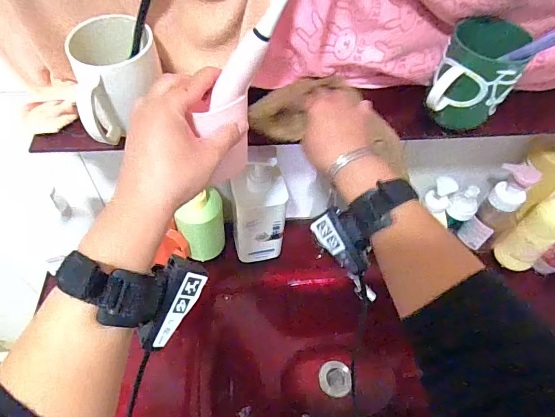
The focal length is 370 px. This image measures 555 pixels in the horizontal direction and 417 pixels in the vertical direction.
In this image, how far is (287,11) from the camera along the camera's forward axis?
38.6 cm

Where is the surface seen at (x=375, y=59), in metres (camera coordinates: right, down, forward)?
(0.111, -0.170, 0.429)

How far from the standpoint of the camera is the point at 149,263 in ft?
0.820

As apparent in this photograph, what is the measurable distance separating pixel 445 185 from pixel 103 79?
0.492 m

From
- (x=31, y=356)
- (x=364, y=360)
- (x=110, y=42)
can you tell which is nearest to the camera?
(x=31, y=356)

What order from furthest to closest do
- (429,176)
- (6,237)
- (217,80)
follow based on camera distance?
(6,237)
(429,176)
(217,80)

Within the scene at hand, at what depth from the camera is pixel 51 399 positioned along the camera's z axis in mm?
203

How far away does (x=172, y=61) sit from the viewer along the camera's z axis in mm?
403

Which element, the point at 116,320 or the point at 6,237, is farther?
the point at 6,237

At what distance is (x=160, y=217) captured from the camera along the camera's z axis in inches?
9.84

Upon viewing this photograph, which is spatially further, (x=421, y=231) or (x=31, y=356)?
(x=421, y=231)

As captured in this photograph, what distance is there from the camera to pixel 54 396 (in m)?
0.204

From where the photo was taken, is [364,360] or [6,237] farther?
[6,237]

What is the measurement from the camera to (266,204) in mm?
550

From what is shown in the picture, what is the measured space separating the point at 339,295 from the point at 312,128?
0.400 m

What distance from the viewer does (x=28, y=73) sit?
41.7 cm

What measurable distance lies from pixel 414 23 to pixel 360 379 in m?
0.563

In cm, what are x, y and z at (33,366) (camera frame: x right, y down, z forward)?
(-14.2, 9.2, 20.9)

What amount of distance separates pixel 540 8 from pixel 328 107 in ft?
0.745

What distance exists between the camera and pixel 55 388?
0.206 meters

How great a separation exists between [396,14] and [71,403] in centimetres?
44.0

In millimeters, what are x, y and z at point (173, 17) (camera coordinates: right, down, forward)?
(-107, -195, 374)
